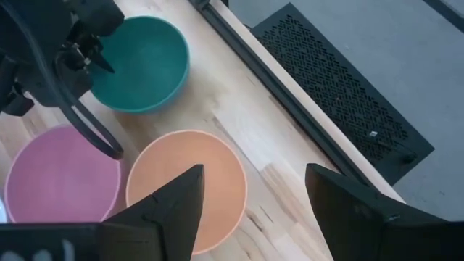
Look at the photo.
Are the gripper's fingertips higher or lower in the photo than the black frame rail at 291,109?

Lower.

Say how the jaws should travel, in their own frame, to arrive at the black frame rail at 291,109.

3.2 inches to the right, 1.6 inches down, 10.3 inches forward.

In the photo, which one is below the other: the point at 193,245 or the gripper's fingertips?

The point at 193,245.

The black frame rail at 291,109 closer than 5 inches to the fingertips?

No.

